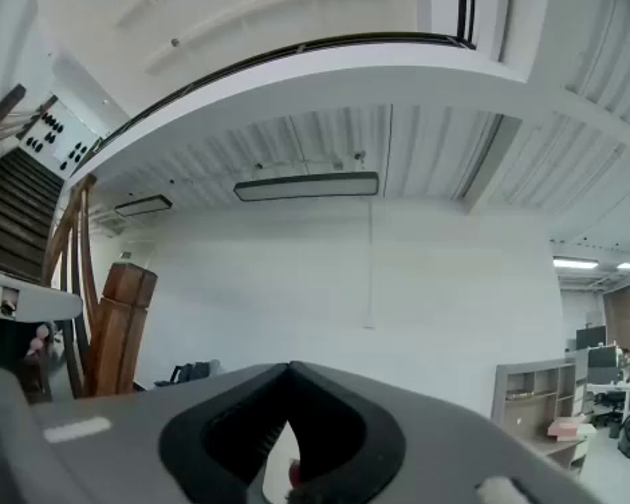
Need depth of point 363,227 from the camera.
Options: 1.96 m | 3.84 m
1.96 m
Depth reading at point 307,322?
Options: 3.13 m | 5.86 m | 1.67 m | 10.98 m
1.67 m
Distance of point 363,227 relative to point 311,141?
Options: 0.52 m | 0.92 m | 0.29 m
0.92 m
